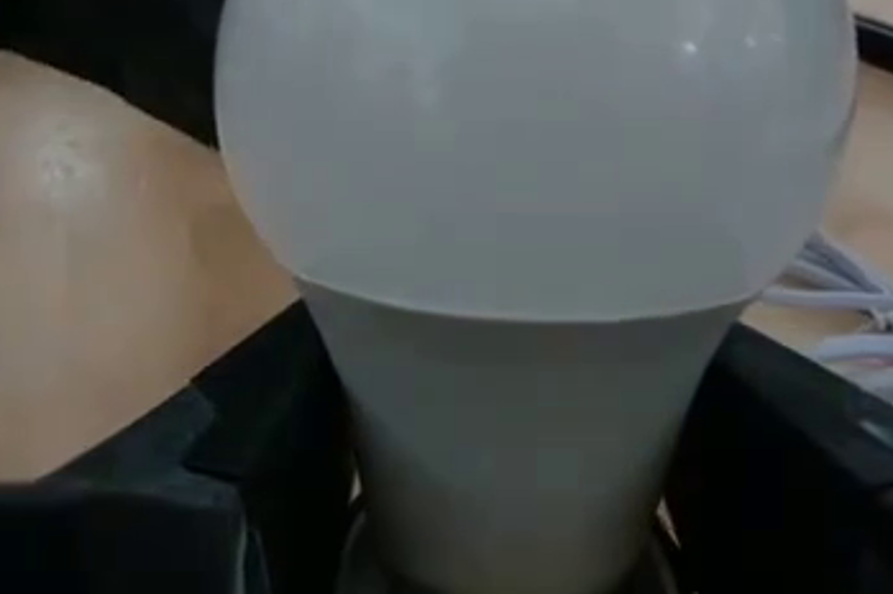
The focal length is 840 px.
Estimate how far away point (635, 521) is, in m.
0.089
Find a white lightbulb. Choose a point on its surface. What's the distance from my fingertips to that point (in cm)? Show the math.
Where the fingertips would meet: at (502, 318), depth ~ 10.9 cm
White lightbulb: at (536, 55), depth ~ 6.4 cm
Ahead = object depth - fingertip depth = 6.4 - 10.9 = -4.5 cm
Right of the fingertips ~ -0.2 cm
Down from the fingertips ~ -2.8 cm
Distance = sqrt(ahead**2 + right**2 + down**2) = sqrt((-4.5)**2 + (-0.2)**2 + (-2.8)**2) = 5.3 cm
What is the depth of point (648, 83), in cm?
6.3
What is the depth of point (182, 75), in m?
0.124
